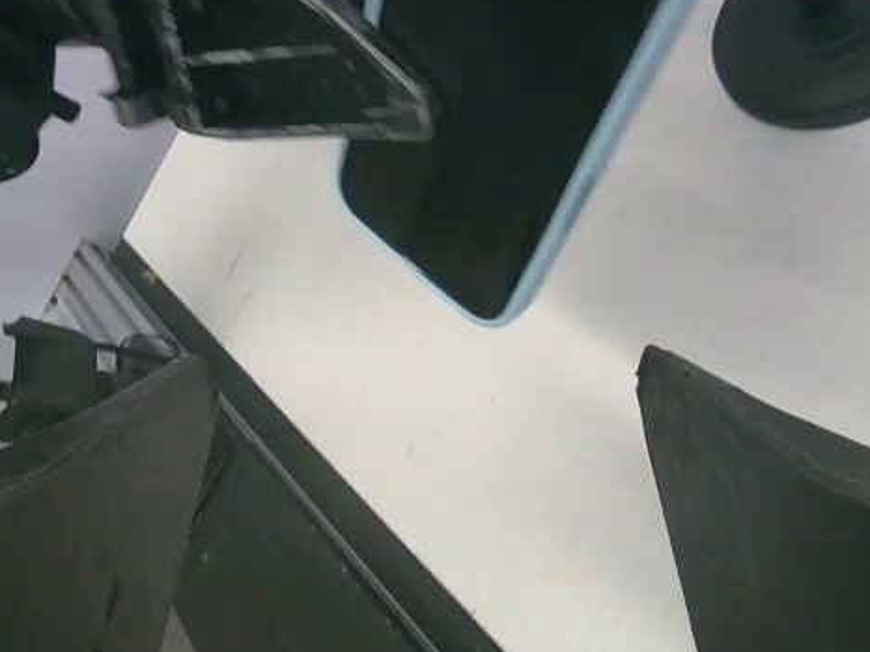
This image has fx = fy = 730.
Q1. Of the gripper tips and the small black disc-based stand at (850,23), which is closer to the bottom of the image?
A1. the gripper tips

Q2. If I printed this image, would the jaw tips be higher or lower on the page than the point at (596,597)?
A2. higher

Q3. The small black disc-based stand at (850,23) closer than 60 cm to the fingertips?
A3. yes

